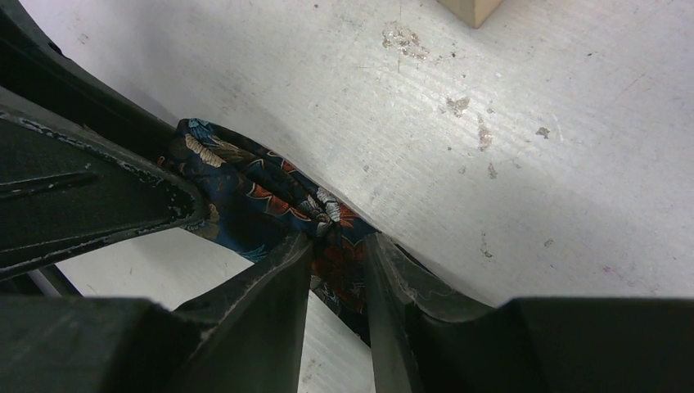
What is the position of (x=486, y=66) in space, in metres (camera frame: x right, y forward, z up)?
(0.055, 0.136, 0.050)

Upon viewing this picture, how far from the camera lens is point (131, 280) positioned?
210 mm

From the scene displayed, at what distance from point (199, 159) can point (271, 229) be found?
0.039 meters

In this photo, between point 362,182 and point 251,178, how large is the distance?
0.047 m

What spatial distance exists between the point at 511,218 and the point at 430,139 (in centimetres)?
4.4

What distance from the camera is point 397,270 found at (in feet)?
0.324

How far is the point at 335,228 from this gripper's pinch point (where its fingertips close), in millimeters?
4

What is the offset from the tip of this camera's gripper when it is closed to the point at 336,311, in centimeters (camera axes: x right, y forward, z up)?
(0.0, 0.5, -3.2)

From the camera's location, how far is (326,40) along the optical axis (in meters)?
0.159

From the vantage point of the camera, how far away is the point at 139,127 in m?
0.147

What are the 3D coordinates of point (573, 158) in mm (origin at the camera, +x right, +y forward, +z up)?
(83, 128, 14)

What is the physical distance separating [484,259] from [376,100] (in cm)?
7.9

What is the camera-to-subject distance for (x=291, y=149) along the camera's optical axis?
6.59 inches

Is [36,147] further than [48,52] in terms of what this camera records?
No

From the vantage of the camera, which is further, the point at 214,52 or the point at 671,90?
the point at 214,52

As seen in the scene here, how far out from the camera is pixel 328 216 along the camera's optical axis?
152 millimetres

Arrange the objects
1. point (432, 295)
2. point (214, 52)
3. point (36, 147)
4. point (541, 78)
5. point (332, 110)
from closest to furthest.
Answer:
point (432, 295) < point (36, 147) < point (541, 78) < point (332, 110) < point (214, 52)

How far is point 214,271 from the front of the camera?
7.38 inches

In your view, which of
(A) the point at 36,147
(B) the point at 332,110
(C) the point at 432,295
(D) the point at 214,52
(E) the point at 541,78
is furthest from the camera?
(D) the point at 214,52

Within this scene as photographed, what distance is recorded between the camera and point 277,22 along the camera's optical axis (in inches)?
6.57

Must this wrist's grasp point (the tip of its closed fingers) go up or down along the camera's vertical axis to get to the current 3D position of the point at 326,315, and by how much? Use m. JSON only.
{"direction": "down", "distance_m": 0.037}

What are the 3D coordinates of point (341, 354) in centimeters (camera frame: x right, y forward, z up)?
(-0.1, 16.4, -7.3)

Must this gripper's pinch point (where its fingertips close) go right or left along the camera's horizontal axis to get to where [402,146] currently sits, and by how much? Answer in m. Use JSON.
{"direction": "right", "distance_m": 0.027}

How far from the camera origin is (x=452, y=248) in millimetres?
144

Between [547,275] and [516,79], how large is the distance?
0.244ft

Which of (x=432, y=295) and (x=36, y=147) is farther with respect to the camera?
(x=36, y=147)

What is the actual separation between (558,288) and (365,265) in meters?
0.072
